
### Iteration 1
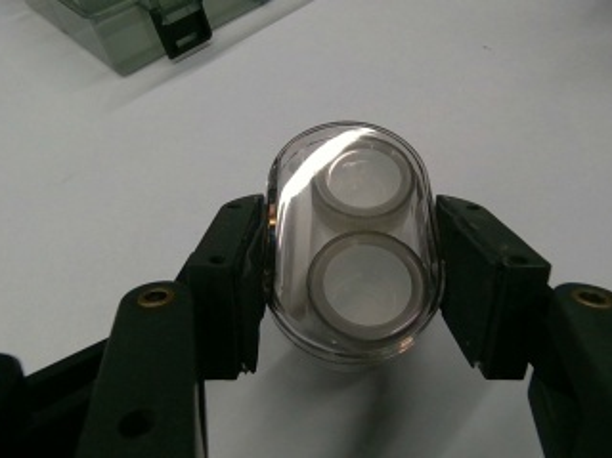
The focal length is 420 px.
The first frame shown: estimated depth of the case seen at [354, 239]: 88 mm

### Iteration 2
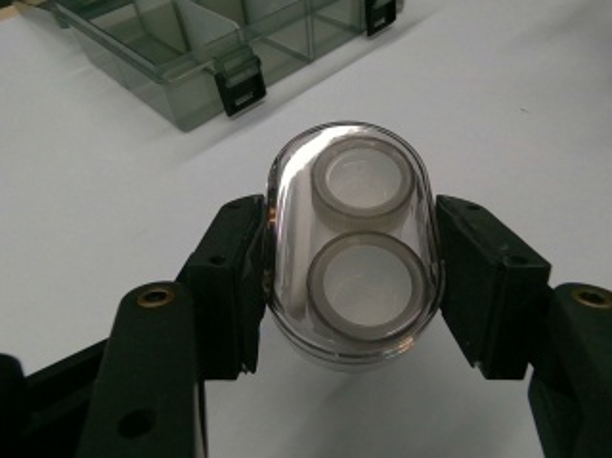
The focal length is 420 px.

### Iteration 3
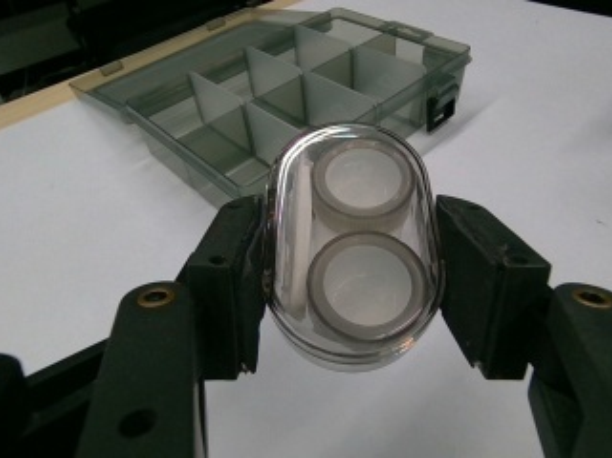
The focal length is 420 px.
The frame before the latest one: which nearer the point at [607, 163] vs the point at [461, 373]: the point at [461, 373]
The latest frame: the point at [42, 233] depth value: 249 mm
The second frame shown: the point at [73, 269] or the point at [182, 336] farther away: the point at [73, 269]
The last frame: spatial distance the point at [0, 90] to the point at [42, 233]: 1658 mm
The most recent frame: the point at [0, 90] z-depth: 1520 mm
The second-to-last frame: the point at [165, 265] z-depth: 173 mm
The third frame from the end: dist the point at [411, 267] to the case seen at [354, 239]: 13 mm
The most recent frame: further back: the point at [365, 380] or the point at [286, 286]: the point at [365, 380]
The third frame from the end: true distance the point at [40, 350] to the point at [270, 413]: 74 mm
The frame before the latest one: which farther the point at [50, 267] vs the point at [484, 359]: the point at [50, 267]
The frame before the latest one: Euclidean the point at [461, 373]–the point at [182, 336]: 105 mm
